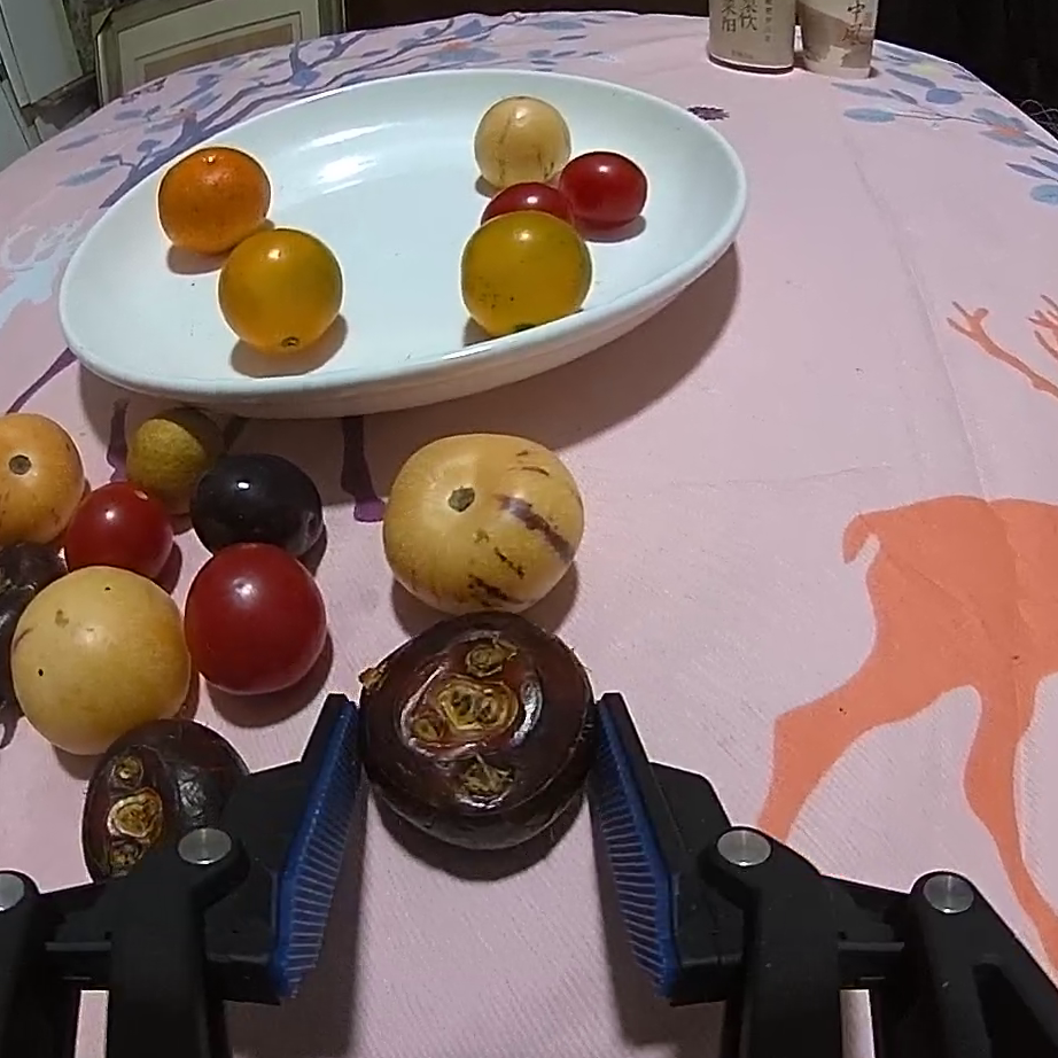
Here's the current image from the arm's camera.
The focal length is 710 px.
**How broad is the dark fruit at (x=475, y=714)?**
about 3.8 cm

**Can you tell me which is farther away, the dark fruit at (x=475, y=714) or the white dish?**
the white dish

